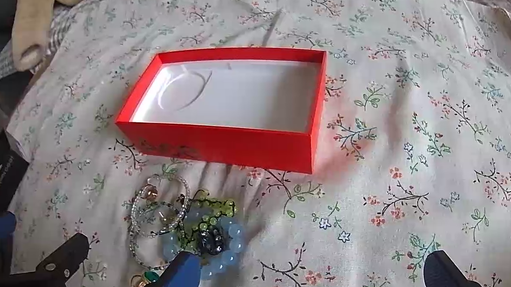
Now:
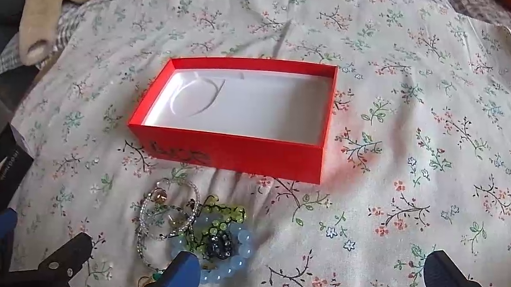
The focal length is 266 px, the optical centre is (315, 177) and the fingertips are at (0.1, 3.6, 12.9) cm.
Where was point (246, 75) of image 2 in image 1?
[234, 65]
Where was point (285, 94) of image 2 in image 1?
[274, 82]
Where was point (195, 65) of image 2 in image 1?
[182, 58]
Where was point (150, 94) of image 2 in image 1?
[137, 91]
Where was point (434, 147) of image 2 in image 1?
[431, 131]
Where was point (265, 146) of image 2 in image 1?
[254, 136]
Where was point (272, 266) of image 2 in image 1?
[264, 260]
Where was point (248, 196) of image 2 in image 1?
[239, 189]
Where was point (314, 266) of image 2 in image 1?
[308, 259]
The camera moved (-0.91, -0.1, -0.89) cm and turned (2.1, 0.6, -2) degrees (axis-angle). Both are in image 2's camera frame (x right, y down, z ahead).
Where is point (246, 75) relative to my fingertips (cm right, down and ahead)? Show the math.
In image 1: (234, 65)
Lens distortion: too large to triangulate
Depth ~ 24.1 cm
Right of the camera ~ -6.7 cm
Down from the camera ~ -10.0 cm
Offset = (right, down, depth) - fingertips = (-6.7, -10.0, 24.1) - (0.1, 3.6, 12.9) = (-6.8, -13.6, 11.2) cm
If I closed now, would that point be between the fingertips? no
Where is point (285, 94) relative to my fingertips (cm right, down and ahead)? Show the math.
In image 1: (274, 82)
Lens distortion: too large to triangulate
Depth ~ 23.1 cm
Right of the camera ~ -2.6 cm
Down from the camera ~ -7.4 cm
Offset = (right, down, depth) - fingertips = (-2.6, -7.4, 23.1) - (0.1, 3.6, 12.9) = (-2.7, -11.0, 10.2) cm
If I closed now, would that point be between the fingertips? no
